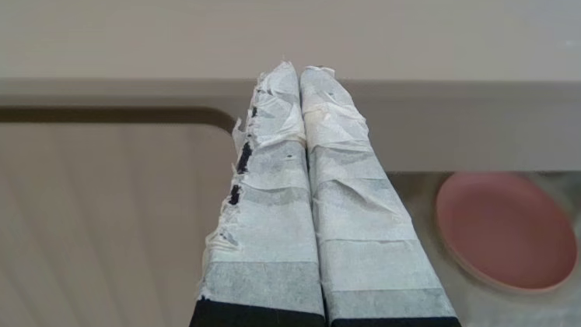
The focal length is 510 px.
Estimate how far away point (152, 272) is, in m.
0.448
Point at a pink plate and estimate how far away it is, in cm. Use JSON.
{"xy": [509, 237], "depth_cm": 71.2}
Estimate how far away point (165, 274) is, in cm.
44.9
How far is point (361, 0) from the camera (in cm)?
36.8
